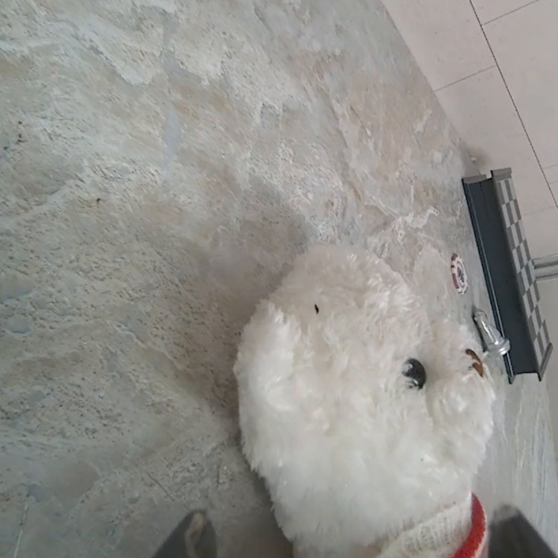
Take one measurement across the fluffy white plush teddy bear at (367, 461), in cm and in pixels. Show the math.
Actual size ≈ 9.4 cm
Edges: (252, 464), (481, 459)
Size in pixels = √((481 - 252)² + (464 - 459)²) = 229 px
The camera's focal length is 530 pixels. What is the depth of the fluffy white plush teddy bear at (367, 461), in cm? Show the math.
Distance from the camera = focal length × actual size / size in pixels = 530 × 9.4 / 229 = 21.8 cm
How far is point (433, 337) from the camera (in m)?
0.228
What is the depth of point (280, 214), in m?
0.309
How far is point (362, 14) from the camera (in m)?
0.480
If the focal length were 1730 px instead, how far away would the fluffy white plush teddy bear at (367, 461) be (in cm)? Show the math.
Distance from the camera = focal length × actual size / size in pixels = 1730 × 9.4 / 229 = 71.0 cm
